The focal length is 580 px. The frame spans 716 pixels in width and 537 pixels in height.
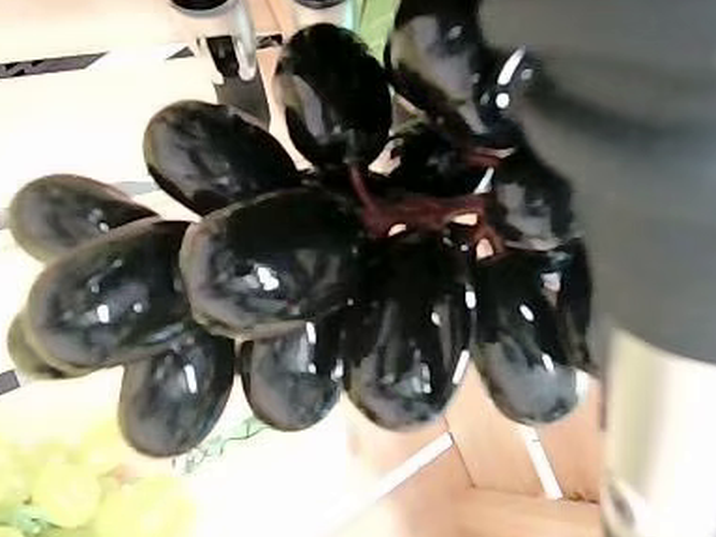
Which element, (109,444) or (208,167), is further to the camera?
(109,444)

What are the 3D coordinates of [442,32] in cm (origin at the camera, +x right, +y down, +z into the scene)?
(1.2, -3.3, 8.4)

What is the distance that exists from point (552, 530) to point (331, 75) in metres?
0.305

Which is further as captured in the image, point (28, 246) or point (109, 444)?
point (109, 444)

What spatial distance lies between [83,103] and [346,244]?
273 mm

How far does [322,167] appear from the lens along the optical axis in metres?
0.115

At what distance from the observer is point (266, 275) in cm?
7.7

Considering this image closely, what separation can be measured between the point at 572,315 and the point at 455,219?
30 mm

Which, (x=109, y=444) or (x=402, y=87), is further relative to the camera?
(x=109, y=444)

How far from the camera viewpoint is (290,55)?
102 mm

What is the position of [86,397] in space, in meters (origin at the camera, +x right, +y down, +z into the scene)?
(-0.126, 0.061, 0.276)

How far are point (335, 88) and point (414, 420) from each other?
57 mm

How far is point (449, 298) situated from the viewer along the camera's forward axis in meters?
0.086

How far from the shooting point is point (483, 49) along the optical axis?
0.082 m

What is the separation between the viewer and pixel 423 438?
14.39 inches

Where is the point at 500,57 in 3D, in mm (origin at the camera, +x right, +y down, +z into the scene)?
(19, -29, 82)

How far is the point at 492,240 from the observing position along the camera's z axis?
0.301 ft

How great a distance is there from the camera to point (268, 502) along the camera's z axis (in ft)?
0.996

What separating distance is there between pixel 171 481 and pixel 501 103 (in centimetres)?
23.3

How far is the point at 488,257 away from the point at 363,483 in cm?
27.9

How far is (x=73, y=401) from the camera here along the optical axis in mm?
273
